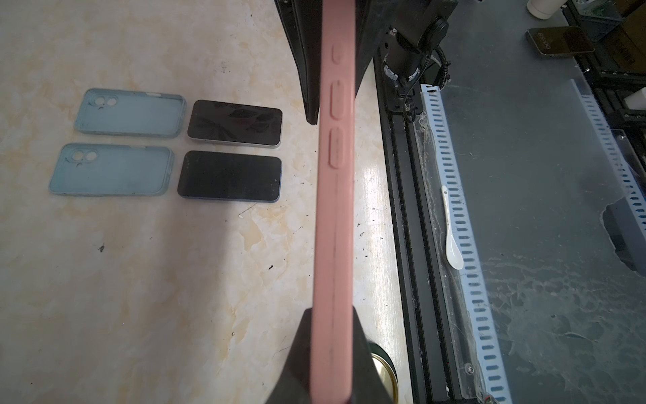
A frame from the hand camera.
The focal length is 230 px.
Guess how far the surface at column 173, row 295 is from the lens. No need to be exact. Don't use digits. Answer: twenty-nine centimetres
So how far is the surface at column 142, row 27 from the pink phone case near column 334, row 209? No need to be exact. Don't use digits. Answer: fifty-nine centimetres
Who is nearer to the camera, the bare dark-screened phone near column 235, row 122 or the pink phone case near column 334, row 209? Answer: the pink phone case
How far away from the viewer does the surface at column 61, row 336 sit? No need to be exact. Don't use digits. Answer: twenty-seven centimetres
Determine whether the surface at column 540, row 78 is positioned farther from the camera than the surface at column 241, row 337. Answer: yes
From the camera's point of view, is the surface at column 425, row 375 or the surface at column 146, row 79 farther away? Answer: the surface at column 146, row 79
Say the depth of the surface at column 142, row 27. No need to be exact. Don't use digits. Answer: forty-three centimetres
